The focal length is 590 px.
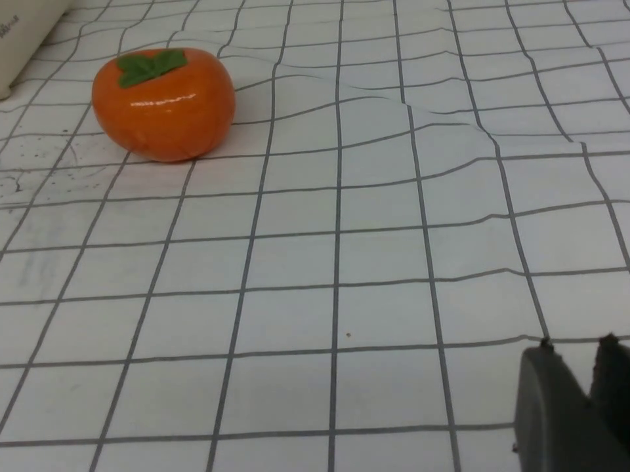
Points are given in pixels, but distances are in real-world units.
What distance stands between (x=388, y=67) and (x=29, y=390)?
32.2 cm

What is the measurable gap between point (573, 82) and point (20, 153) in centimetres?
38.3

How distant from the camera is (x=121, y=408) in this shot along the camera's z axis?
0.850 ft

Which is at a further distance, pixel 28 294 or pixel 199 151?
pixel 199 151

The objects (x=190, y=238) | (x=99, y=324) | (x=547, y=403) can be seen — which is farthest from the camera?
(x=190, y=238)

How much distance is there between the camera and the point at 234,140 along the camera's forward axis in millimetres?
404

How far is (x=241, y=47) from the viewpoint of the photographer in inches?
19.99

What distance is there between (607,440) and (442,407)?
161 millimetres

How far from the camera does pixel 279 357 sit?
26.6cm

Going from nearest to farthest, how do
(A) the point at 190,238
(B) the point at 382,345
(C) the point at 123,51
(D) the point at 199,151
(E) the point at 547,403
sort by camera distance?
(E) the point at 547,403
(B) the point at 382,345
(A) the point at 190,238
(D) the point at 199,151
(C) the point at 123,51

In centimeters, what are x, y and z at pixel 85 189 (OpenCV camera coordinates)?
(-14.4, -2.9, 38.3)

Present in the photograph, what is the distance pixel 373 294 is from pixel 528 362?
184 millimetres

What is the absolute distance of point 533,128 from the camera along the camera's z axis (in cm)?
37.0

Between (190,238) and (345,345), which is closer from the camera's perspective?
(345,345)

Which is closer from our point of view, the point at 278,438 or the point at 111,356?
the point at 278,438

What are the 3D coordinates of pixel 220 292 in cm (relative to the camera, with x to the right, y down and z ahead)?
(-4.7, 2.9, 30.1)

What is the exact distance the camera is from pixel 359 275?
0.296m

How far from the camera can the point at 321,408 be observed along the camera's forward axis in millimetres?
245

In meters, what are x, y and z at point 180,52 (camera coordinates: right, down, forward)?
(-0.083, -0.115, 0.379)

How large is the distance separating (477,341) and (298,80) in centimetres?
25.5

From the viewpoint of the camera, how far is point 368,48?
477mm

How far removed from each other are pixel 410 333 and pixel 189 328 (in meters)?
0.105

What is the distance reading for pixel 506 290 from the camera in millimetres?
276
